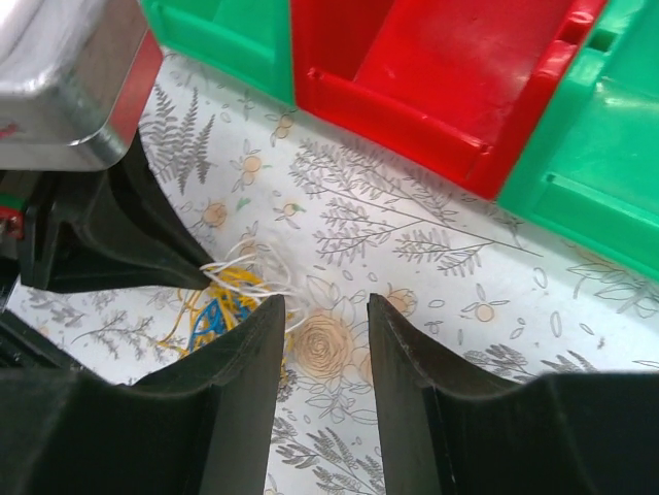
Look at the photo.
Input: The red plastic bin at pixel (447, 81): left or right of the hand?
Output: right
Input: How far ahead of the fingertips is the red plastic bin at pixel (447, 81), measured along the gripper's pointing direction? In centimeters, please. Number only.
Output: 13.9
